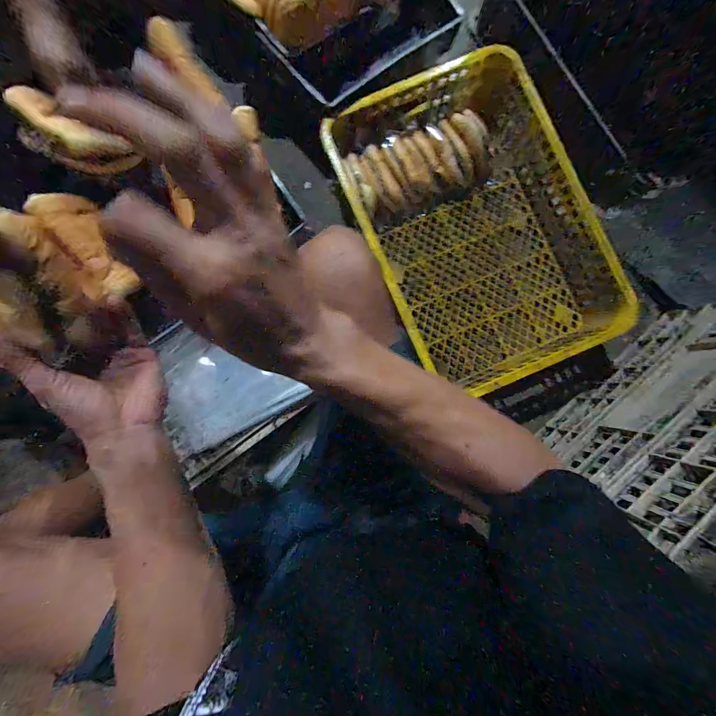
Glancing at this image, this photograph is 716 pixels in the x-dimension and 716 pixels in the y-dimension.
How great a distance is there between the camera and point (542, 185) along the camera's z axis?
70.4cm

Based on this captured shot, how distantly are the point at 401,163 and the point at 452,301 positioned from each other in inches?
12.40

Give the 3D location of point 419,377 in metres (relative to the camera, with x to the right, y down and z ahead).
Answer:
(0.045, 0.014, 0.239)

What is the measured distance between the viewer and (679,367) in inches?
23.51

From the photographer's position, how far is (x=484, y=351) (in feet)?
2.436

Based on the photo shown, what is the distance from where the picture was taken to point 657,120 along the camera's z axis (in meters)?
0.582

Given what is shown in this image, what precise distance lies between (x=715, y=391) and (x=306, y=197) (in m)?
0.862

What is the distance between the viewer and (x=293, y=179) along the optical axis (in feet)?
2.588

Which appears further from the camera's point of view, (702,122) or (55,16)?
(702,122)

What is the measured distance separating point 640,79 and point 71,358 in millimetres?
943

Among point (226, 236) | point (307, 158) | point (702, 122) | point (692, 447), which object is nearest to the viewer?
point (226, 236)

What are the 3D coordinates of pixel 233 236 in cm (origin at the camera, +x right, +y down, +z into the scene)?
(-6.1, -5.9, 15.8)

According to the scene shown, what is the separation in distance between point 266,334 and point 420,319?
59.9 centimetres

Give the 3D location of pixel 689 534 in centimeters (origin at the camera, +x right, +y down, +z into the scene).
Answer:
(36.2, 19.2, 35.6)

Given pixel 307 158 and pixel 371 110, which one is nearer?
pixel 371 110

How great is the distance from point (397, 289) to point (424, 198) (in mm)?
274

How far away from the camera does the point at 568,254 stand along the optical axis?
0.725m

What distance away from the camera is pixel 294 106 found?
2.327 feet

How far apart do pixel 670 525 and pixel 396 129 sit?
801 mm

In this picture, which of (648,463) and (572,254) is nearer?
(648,463)

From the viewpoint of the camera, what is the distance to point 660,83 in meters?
0.560

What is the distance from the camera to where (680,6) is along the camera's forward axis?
1.672ft

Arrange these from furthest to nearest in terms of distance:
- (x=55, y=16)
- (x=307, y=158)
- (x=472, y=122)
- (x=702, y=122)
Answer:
(x=307, y=158) → (x=472, y=122) → (x=702, y=122) → (x=55, y=16)
